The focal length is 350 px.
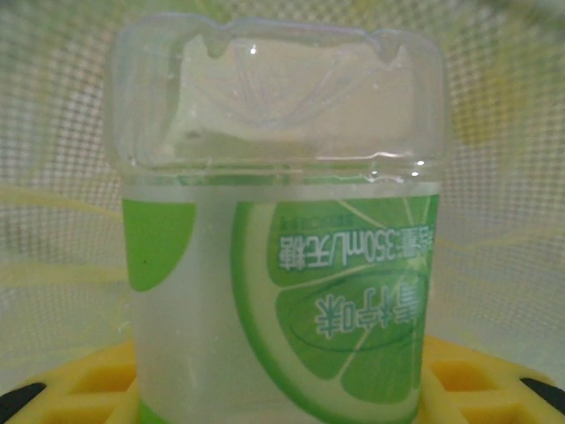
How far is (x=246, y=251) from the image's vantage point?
2.06 inches

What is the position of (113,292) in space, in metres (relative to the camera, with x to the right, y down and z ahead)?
(-0.094, 0.046, 0.197)

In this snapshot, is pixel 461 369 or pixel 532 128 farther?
pixel 532 128

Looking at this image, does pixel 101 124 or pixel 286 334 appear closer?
pixel 286 334

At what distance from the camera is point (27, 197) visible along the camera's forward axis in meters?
0.113

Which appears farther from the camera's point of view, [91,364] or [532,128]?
[532,128]

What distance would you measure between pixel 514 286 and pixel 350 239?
13.2 centimetres

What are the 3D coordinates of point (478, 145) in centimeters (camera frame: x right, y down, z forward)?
(7.0, -2.4, 11.9)

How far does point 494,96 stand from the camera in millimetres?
104

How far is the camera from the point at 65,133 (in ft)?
0.349

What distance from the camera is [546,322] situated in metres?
0.140

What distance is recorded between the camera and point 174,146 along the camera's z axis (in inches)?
4.73

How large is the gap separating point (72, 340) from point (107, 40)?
0.156 metres

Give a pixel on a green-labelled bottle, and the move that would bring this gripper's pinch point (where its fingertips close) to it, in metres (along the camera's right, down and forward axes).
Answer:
(282, 266), offset (0.000, -0.027, -0.040)

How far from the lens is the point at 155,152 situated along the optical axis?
0.120m

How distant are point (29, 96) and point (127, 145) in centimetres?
3.2

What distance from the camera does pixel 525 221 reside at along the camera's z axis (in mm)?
124

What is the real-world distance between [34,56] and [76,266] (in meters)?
0.101
